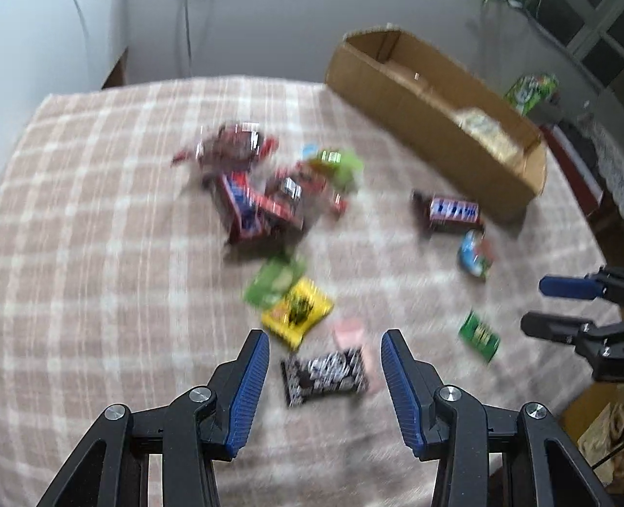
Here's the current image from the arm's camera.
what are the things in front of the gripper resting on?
a checked tablecloth
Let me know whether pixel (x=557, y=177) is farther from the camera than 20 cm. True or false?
true
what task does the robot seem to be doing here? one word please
sorting
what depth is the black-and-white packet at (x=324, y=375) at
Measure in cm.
Roughly 16.8 cm from the viewpoint.
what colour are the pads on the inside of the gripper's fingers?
the pads are blue.
